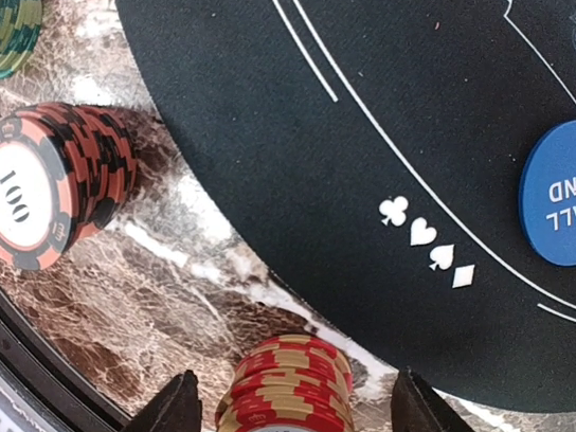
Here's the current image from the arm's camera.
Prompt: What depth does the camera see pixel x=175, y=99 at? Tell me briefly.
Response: Looking through the camera, pixel x=175, y=99 is about 9.9 cm away.

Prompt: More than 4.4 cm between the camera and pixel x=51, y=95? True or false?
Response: true

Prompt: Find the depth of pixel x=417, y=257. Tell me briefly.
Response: Judging by eye, pixel x=417, y=257 is 10.5 cm from the camera.

